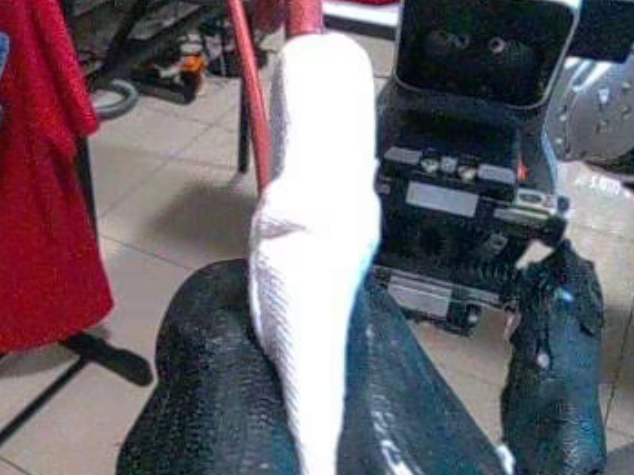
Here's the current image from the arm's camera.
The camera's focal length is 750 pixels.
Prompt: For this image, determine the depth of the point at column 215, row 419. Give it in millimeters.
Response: 64 mm

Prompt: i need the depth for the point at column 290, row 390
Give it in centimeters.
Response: 7 cm

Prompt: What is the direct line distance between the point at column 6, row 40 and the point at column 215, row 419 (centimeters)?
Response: 83 cm

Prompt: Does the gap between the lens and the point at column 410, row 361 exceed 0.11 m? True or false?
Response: False

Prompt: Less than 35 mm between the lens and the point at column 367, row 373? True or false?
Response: False

